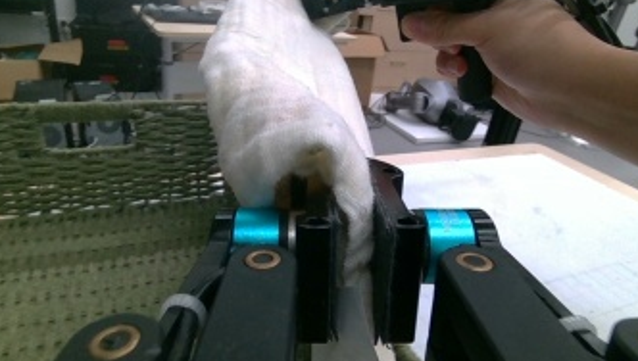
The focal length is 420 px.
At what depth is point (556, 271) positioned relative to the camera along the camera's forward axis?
446mm

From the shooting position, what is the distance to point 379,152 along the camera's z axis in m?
2.319

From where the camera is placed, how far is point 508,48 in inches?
9.89

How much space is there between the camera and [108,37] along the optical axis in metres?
2.508

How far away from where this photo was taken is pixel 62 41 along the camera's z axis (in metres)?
2.482

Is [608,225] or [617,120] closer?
[617,120]

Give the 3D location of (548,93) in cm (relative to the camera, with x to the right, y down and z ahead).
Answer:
(13.6, -5.2, 25.1)

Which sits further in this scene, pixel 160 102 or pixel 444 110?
pixel 444 110

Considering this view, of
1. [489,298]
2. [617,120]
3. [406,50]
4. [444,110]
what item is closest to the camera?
[489,298]

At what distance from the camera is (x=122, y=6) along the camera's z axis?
8.669 ft

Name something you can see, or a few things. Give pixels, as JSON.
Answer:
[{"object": "towel", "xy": [279, 106]}]

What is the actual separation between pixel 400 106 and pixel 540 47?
2663 mm

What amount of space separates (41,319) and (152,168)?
0.169 meters

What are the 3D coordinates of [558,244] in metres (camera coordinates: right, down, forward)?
(0.276, 0.074, 0.492)

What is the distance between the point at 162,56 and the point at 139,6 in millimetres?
216

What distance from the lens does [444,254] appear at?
0.243 ft

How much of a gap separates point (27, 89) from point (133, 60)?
46.10 inches

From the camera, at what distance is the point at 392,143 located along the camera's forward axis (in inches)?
96.74
